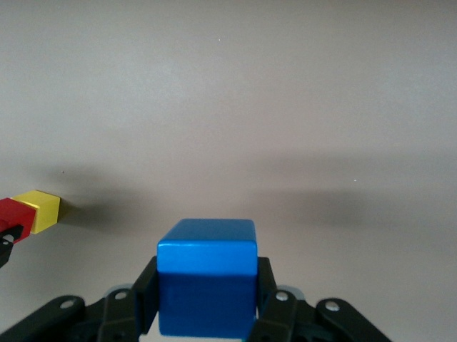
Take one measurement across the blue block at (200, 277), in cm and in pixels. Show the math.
True size: about 4.8 cm
Edge pixels: (159, 277), (256, 279)
Apparent size = sqrt((256 - 159)^2 + (279 - 277)^2) = 97 px
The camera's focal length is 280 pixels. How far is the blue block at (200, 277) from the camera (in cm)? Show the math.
Depth = focal length * true size / apparent size = 280 * 4.8 / 97 = 13.9 cm
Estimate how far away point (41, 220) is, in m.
0.43
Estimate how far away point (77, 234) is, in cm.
47.9
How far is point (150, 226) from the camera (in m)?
0.46
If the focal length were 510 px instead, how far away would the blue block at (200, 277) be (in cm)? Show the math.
Depth = focal length * true size / apparent size = 510 * 4.8 / 97 = 25.2 cm
